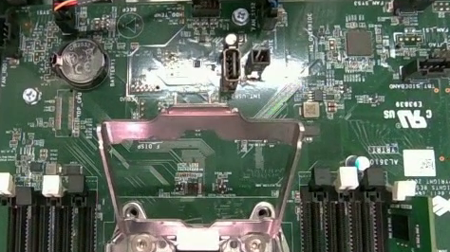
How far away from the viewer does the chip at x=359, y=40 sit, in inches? 6.5 in
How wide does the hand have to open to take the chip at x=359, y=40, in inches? 0.4 in
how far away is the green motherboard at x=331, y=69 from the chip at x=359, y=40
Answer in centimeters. 1.8 cm
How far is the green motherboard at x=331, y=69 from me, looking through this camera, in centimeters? 16.5 cm
